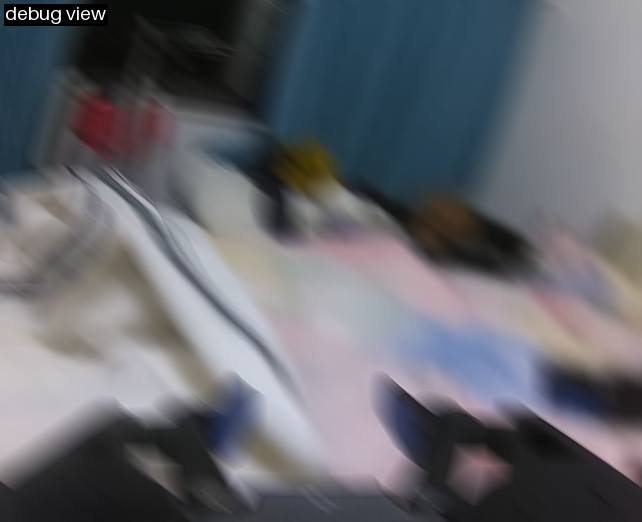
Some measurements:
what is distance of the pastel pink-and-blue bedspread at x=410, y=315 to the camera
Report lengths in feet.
approximately 2.0 ft
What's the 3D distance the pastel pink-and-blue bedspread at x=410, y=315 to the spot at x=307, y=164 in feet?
approximately 3.2 ft
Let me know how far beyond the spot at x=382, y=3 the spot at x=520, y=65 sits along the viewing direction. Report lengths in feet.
approximately 1.4 ft
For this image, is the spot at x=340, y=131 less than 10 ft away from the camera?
yep
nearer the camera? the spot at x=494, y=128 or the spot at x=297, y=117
the spot at x=297, y=117
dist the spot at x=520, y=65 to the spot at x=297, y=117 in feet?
approximately 5.3 ft
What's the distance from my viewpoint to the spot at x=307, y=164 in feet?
approximately 4.6 ft
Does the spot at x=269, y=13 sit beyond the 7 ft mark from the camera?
nope
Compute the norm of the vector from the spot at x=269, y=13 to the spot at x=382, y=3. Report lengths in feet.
approximately 1.9 ft
